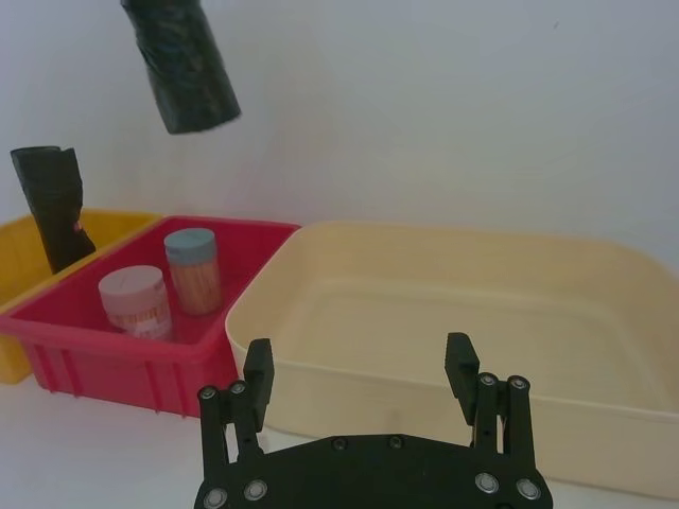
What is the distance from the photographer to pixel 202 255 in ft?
1.353

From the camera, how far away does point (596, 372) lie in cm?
34.4

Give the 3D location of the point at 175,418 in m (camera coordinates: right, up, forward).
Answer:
(-0.129, -0.127, 0.322)

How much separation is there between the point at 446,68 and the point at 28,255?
0.528 meters

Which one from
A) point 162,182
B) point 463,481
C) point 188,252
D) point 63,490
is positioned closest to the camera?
point 463,481

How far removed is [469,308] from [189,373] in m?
0.276

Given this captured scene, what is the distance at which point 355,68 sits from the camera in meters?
0.460

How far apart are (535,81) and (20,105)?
64.0cm

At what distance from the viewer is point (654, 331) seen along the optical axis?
0.351 metres

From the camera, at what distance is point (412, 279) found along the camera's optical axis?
458 mm

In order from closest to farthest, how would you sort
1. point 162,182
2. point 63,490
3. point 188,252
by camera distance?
point 63,490 < point 188,252 < point 162,182

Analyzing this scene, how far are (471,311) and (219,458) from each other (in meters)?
0.346

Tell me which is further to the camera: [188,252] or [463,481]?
[188,252]

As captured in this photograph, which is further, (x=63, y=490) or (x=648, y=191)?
(x=648, y=191)

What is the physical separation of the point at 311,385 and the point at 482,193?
32.8 cm

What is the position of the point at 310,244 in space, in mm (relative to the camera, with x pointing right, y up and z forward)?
(-34, 11, 461)

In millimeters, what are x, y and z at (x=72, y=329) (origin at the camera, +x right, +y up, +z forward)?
(-199, -55, 305)

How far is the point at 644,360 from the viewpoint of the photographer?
0.343 meters

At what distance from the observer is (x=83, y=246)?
1.473 ft

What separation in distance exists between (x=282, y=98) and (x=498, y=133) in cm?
25.0

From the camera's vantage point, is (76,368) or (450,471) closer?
(450,471)

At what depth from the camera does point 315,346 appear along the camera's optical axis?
0.384 m

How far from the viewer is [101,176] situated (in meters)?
0.579
